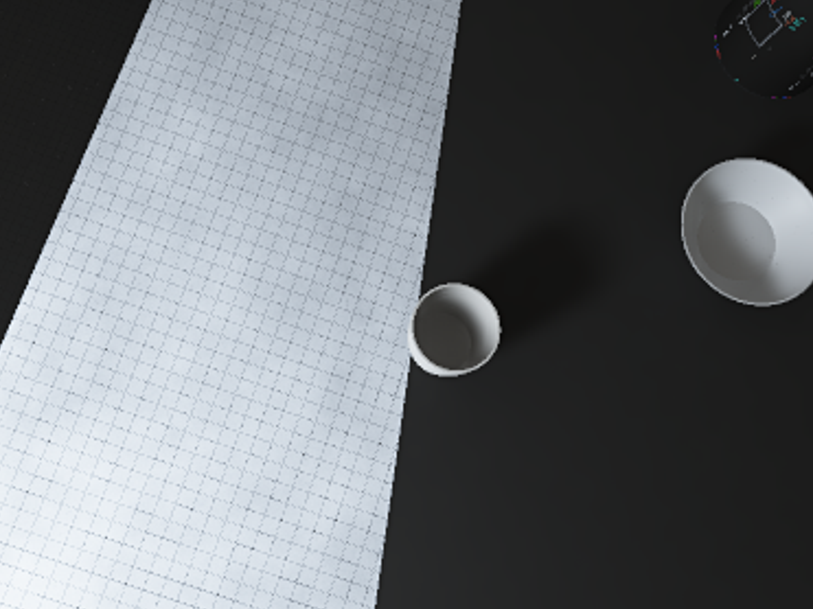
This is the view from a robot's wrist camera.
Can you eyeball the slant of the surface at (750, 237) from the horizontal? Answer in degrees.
0 deg.

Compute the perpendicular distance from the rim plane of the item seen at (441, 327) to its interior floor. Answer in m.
0.046 metres.

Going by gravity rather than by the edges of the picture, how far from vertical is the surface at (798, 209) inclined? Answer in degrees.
39 deg.

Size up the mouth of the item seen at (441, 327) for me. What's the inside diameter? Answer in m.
0.045 metres.

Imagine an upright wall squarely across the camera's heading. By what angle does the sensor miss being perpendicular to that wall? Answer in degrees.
14 deg.

